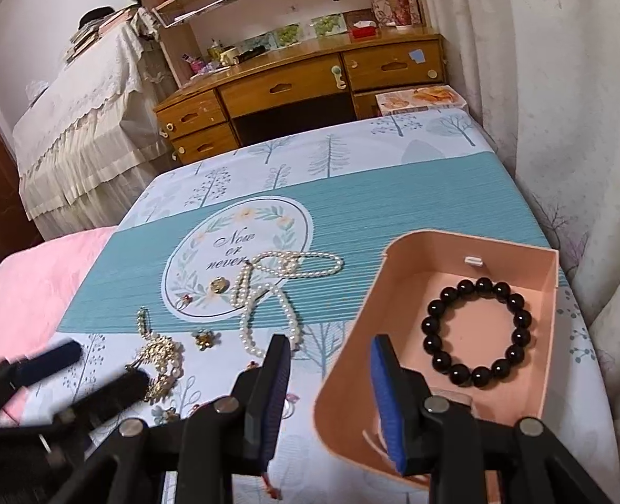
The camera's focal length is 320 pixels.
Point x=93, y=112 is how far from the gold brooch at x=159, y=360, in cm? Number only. 155
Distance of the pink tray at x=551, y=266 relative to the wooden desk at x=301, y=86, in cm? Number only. 108
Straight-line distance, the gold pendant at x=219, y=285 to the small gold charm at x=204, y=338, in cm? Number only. 7
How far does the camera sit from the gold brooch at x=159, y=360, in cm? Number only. 29
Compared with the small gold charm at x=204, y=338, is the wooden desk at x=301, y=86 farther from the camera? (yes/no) yes
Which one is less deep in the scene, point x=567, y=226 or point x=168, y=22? point x=567, y=226
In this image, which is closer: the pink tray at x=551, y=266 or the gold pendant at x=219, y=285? pink tray
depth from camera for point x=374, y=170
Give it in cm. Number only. 41
